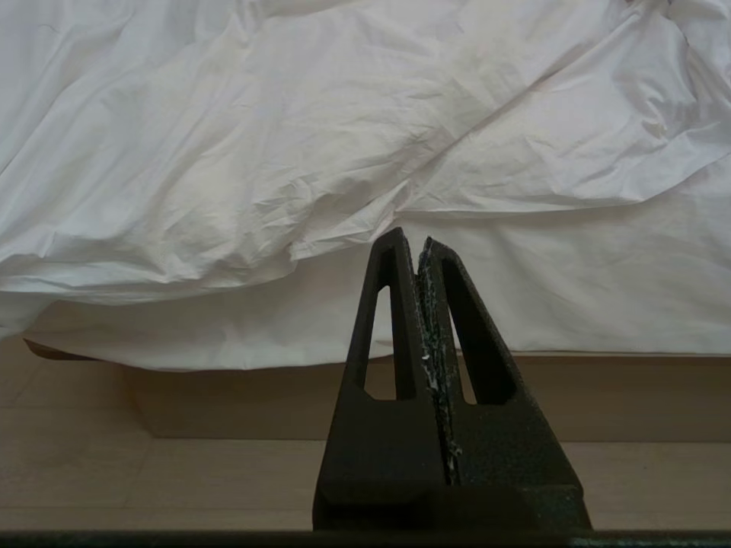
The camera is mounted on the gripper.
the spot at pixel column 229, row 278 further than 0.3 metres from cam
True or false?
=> True
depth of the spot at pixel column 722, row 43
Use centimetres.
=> 45.8
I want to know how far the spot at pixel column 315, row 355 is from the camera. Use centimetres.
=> 61.6
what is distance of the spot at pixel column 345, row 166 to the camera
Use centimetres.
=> 45.6
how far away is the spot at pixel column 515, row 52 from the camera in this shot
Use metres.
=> 0.502
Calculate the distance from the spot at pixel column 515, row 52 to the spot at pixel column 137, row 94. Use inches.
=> 15.1
